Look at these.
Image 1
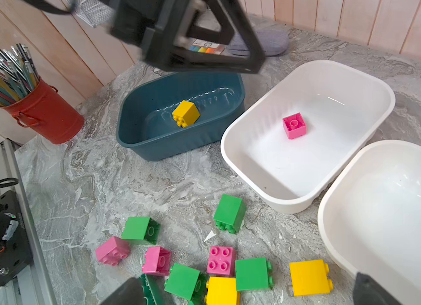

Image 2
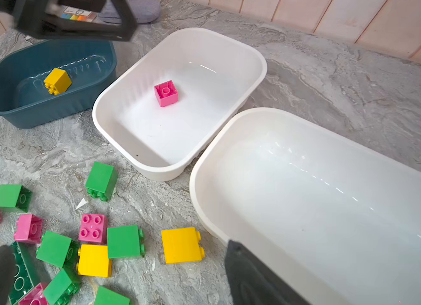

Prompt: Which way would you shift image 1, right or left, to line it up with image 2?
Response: left

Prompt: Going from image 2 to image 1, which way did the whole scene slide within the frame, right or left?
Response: right

